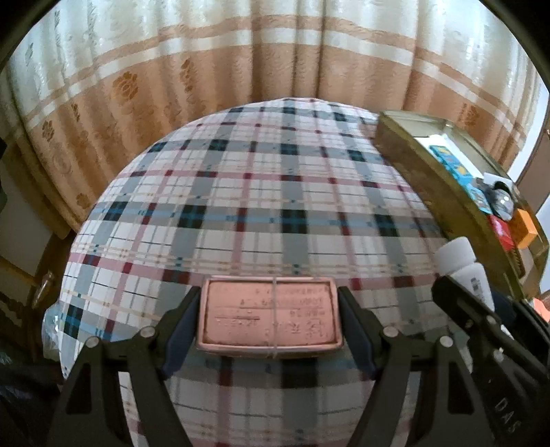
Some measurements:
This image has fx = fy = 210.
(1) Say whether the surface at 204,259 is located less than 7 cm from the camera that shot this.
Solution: Nope.
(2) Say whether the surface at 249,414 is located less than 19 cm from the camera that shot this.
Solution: Yep.
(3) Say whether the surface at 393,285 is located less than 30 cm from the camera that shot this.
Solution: Yep.
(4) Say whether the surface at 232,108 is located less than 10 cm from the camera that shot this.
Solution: Nope.
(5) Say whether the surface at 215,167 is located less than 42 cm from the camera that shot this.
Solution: Yep.
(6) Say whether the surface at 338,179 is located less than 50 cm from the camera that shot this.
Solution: Yep.
